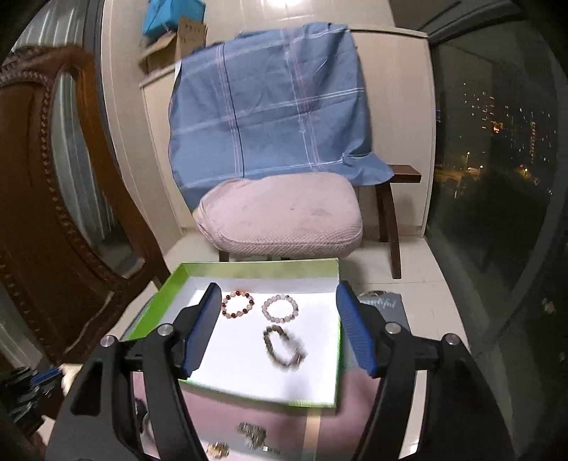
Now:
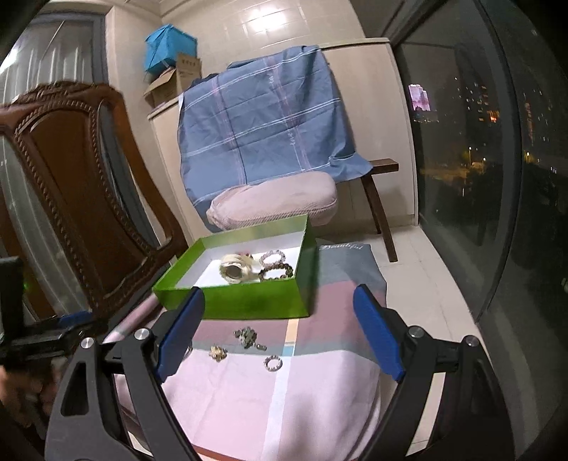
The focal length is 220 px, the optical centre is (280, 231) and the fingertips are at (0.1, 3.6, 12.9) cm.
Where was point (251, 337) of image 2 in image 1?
[259, 437]
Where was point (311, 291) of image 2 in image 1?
[339, 384]
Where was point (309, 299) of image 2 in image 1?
[337, 396]
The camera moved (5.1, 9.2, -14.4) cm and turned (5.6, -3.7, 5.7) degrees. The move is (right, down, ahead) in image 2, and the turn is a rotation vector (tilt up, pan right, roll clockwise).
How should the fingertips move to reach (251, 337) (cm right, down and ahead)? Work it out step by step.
In image 1: (259, 437)
Lens distortion: too large to triangulate
Estimated depth: about 27.7 cm
Right of the camera: about -4.0 cm
Down from the camera: about 14.8 cm
From the fingertips = (right, down, depth) - fingertips = (-4.0, 14.8, 27.7) - (0.1, 3.6, 12.9) = (-4.1, 11.2, 14.8) cm
Between the fingers? no
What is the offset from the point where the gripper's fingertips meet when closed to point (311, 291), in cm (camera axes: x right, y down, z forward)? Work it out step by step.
In image 1: (339, 384)
Lens distortion: too large to triangulate
Estimated depth: about 32.8 cm
Right of the camera: about 4.8 cm
Down from the camera: about 9.4 cm
From the fingertips = (right, down, depth) - fingertips = (4.8, 9.4, 32.8) - (0.1, 3.6, 12.9) = (4.7, 5.8, 19.9) cm
Between the fingers? no
